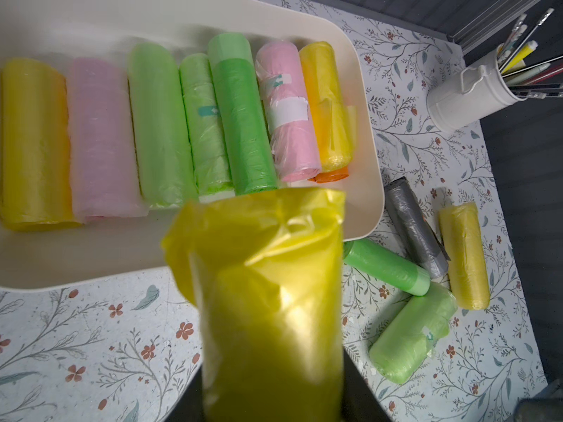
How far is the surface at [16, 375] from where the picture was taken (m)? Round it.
0.19 meters
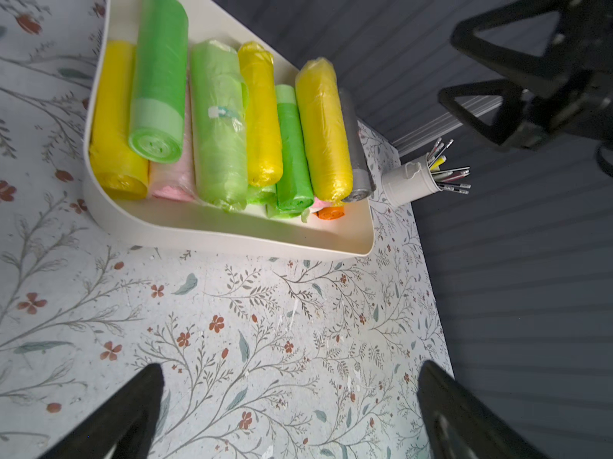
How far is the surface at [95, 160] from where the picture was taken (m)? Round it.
0.19 meters
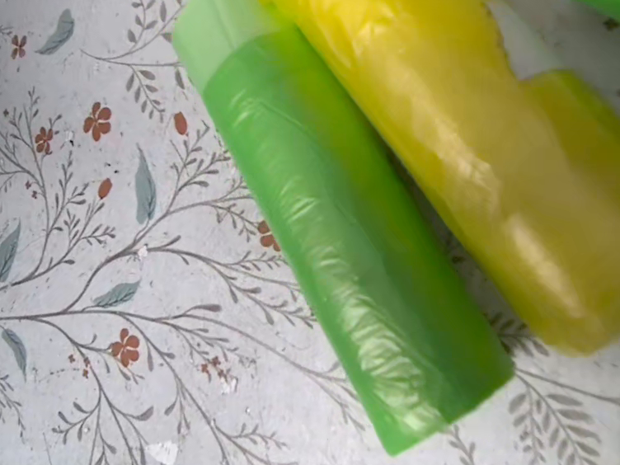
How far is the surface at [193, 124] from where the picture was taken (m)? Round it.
0.23 meters
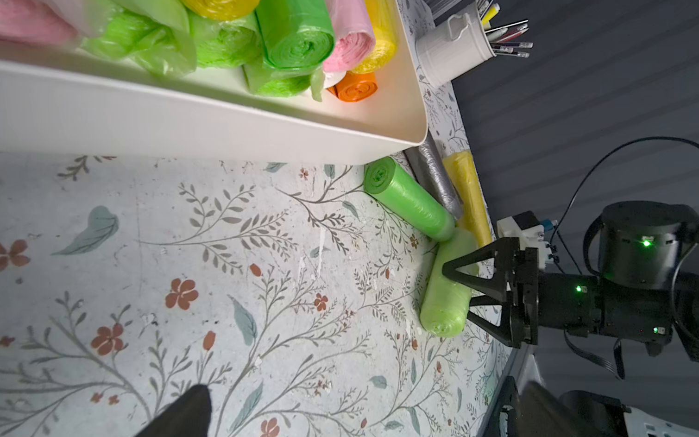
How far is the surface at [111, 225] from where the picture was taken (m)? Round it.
0.16 meters
